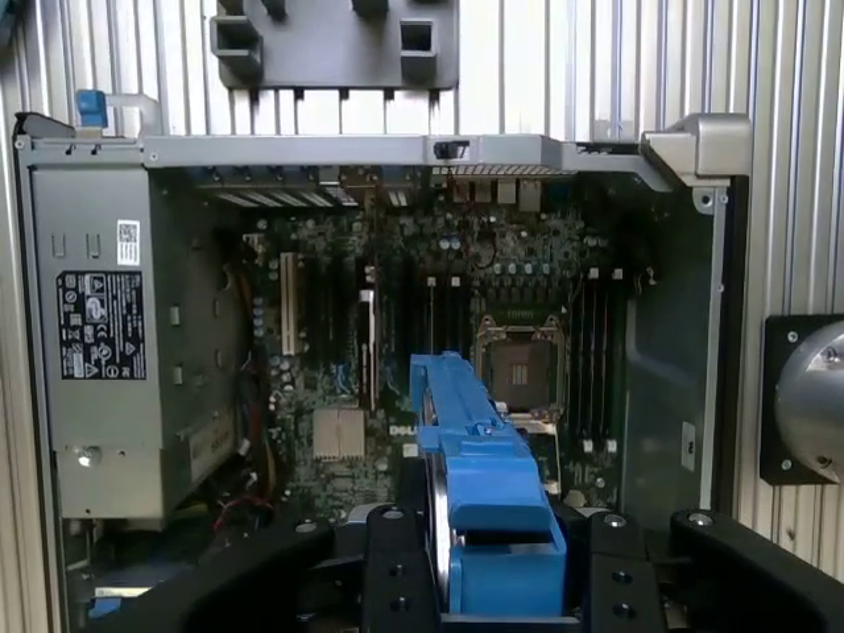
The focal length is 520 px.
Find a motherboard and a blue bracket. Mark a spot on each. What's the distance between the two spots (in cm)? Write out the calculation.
Motherboard: pixel (505, 273), depth ~ 44.0 cm
Blue bracket: pixel (511, 574), depth ~ 9.3 cm
Gap in the image plane ~ 10.1 cm
Depth gap = 44.0 - 9.3 = 34.7 cm
Distance = sqrt(gap in the image plane**2 + depth gap**2) = sqrt(10.1**2 + 34.7**2) = 36.1 cm
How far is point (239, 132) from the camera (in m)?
0.452
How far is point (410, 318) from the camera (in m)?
0.440
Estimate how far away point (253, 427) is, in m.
0.378
